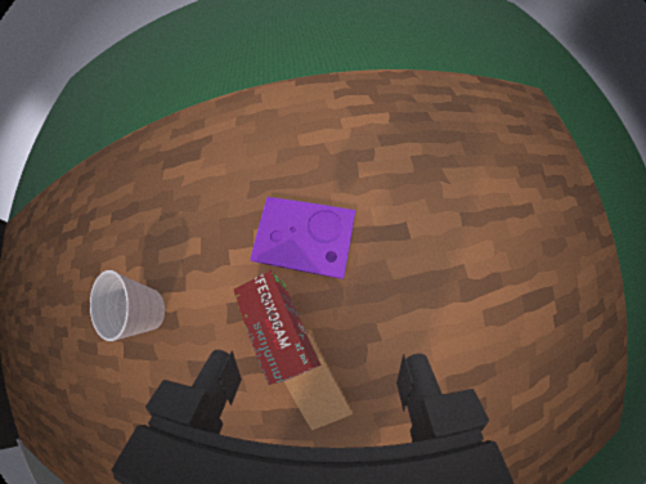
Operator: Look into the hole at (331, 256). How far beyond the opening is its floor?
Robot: 0.9 cm.
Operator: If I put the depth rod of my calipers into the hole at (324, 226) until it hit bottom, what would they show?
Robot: 0.4 cm.
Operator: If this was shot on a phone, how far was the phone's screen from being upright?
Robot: 74 degrees.
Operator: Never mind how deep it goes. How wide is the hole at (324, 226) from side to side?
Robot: 4.1 cm.
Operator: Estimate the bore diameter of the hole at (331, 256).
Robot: 1.3 cm.
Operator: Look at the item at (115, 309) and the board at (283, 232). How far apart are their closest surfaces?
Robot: 14.3 cm.
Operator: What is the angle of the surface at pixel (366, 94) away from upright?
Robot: 90 degrees.
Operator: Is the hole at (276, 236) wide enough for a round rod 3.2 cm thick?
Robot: No.
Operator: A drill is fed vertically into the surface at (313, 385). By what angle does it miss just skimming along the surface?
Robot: 90 degrees.
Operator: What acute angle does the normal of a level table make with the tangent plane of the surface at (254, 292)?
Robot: 78 degrees.
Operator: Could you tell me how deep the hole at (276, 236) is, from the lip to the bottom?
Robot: 0.3 cm.
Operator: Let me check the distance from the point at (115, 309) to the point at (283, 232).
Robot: 25.9 cm.
